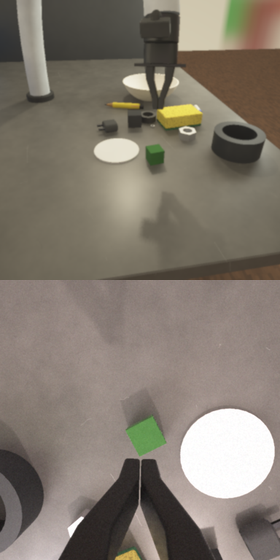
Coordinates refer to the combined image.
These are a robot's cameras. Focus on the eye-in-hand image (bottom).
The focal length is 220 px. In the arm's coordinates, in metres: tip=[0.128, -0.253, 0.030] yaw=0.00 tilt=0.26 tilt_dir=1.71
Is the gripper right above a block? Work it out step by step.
Block: pixel (145, 435)
Going straight down, the gripper lands at: (144, 446)
Offset right in the image: about 0.002 m
Offset up in the image: about 0.012 m
Image right, in the arm's axes = (cos(yaw), sin(yaw)) = (cos(0.00), sin(0.00)) = (1.000, 0.000)
Image up, in the arm's axes = (-sin(yaw), cos(yaw)) = (0.000, 1.000)
Move = offset right * image right + offset up * image up = 0.002 * (1.000, 0.000) + 0.012 * (0.000, 1.000) = (0.002, 0.012) m
Goal = tip + move = (0.128, -0.253) + (0.002, 0.012) = (0.130, -0.241) m
Distance to move = sqrt(0.002^2 + 0.012^2) = 0.012 m
Lined up (within 0.02 m)? 0.012 < 0.02, so yes
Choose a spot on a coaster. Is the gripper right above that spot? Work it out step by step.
Coaster: pixel (227, 453)
Going straight down, the gripper lands at: (144, 446)
Offset right in the image: about 0.093 m
Offset up in the image: about -0.009 m
Image right, in the arm's axes = (cos(yaw), sin(yaw)) = (cos(0.00), sin(0.00)) = (1.000, 0.000)
Image up, in the arm's axes = (-sin(yaw), cos(yaw)) = (0.000, 1.000)
Move = offset right * image right + offset up * image up = 0.093 * (1.000, 0.000) + (-0.009) * (0.000, 1.000) = (0.093, -0.009) m
Goal = tip + move = (0.128, -0.253) + (0.093, -0.009) = (0.221, -0.262) m
Distance to move = sqrt(0.093^2 + (-0.009)^2) = 0.093 m
Lined up (within 0.02 m)? 0.093 >= 0.02, so no
